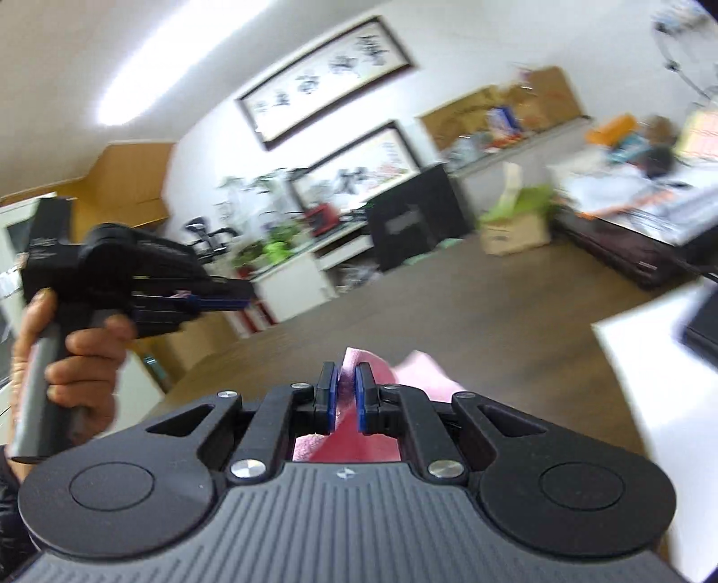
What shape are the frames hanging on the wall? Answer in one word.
Rectangular
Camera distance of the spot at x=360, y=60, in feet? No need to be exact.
approximately 6 ft
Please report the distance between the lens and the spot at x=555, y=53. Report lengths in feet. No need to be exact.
approximately 4 ft
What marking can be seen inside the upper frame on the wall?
Dark calligraphy characters
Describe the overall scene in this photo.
A black gripper holds a piece of pink cloth above or on a dark wooden table in a cluttered office-like room. At the left, a hand grips another black handheld device. Behind are framed calligraphy pieces on a white wall, plants, cardboard boxes and a bright ceiling light.
